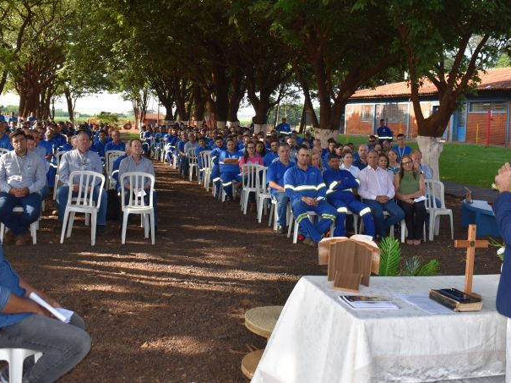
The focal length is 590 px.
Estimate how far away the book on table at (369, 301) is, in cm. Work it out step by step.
Edge pixels: (342, 301), (397, 305)
Actual size ≈ 26.5 cm
Apparent size = √((397 - 342)² + (305 - 301)²) = 55 px
Depth = focal length × actual size / apparent size = 590 × 26.5 / 55 = 284.3 cm
